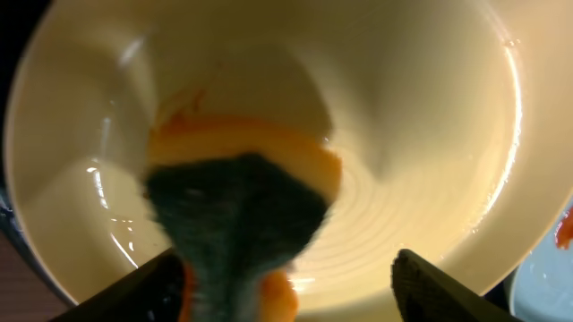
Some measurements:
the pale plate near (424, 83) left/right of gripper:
Right.
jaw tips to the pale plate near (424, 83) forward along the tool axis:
28 millimeters.
